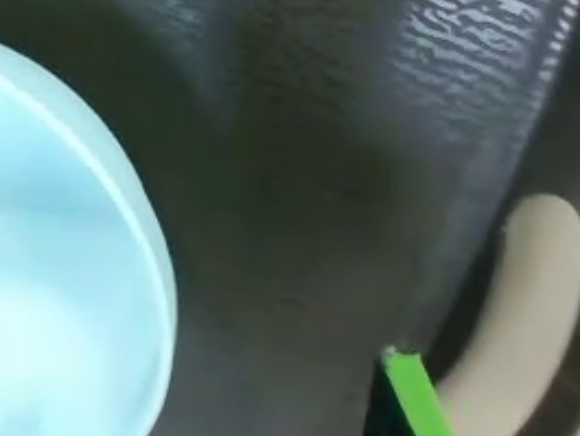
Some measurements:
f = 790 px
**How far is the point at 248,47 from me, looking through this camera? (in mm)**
around 171 mm

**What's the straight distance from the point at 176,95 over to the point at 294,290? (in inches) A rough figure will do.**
around 2 in

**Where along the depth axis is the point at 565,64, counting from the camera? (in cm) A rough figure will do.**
around 17 cm

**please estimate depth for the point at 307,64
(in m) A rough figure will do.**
around 0.17 m

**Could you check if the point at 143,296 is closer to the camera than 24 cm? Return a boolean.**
true

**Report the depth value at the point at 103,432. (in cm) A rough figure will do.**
around 16 cm

